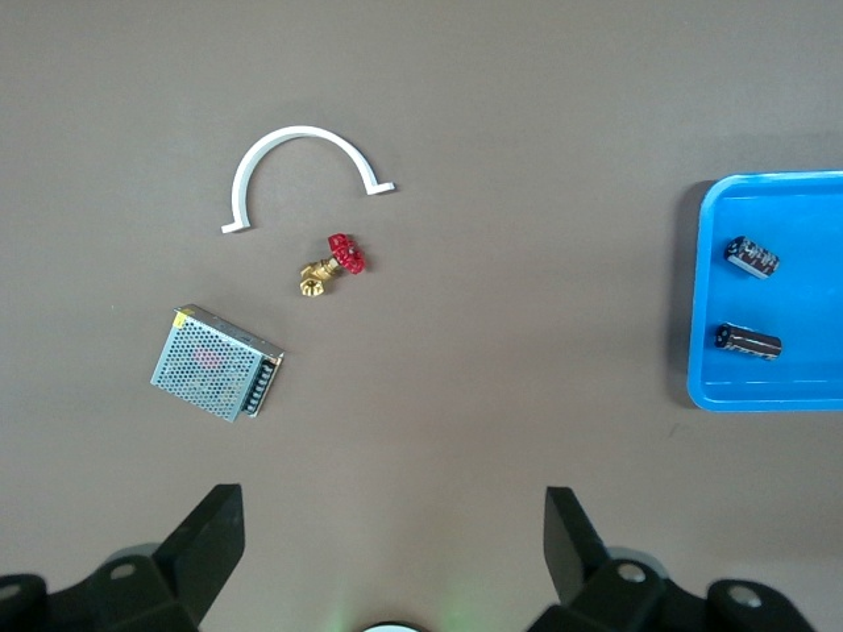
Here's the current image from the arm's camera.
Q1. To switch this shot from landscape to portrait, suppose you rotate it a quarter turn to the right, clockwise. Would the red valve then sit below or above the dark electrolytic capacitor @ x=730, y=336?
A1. Above.

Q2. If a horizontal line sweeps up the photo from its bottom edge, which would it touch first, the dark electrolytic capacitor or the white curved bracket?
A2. The dark electrolytic capacitor.

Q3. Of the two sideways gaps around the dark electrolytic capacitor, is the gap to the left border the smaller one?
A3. No.

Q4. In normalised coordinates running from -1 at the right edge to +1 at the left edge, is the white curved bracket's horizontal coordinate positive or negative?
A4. Positive.

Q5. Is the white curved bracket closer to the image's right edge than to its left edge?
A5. No.

